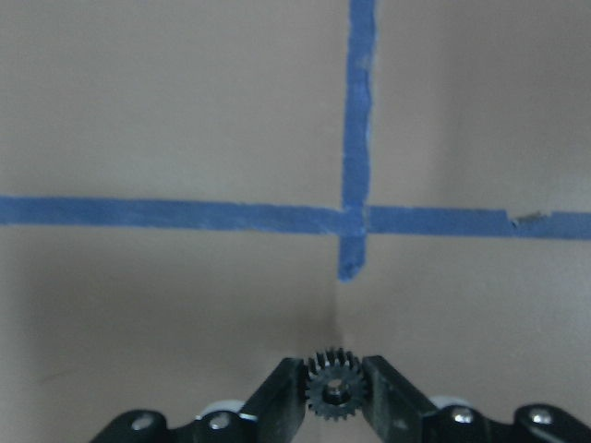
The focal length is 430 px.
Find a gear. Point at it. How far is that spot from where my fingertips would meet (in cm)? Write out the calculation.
Where the fingertips would meet: pixel (331, 376), depth: about 16.0 cm
Gear: pixel (337, 387), depth: about 14.4 cm
Forward = object depth - fingertip depth = 14.4 - 16.0 = -1.6 cm
Right of the fingertips: about 0.1 cm
Down from the fingertips: about -0.2 cm
Total distance = sqrt(forward^2 + right^2 + down^2) = sqrt((-1.6)^2 + 0.1^2 + (-0.2)^2) = 1.6 cm
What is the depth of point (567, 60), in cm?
15.9
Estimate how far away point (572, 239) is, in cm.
16.9
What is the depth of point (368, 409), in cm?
14.9
